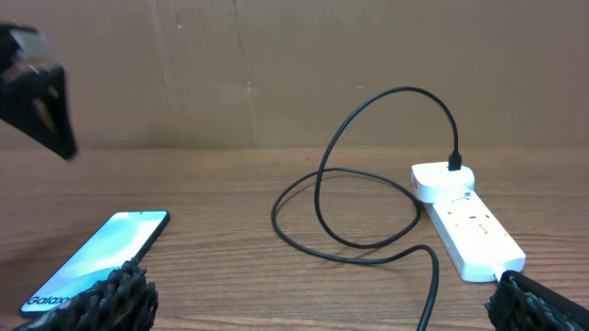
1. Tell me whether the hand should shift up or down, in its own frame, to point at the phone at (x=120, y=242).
Down.
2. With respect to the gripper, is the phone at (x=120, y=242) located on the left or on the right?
Left.
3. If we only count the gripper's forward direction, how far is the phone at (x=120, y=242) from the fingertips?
9.6in.
